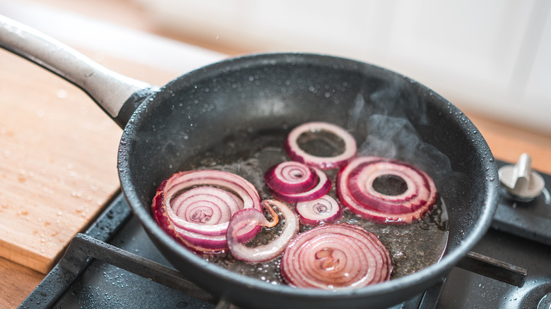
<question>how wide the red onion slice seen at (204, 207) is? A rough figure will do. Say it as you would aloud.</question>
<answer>Seventy-six millimetres</answer>
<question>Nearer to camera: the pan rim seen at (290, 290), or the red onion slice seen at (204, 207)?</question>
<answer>The pan rim</answer>
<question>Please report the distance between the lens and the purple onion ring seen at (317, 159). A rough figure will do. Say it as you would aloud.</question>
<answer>Six hundred ten millimetres</answer>
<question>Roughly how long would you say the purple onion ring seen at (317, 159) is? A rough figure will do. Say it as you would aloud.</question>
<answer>Fifty-seven millimetres</answer>
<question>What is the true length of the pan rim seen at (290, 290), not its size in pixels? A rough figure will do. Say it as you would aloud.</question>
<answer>Two hundred fourteen millimetres</answer>
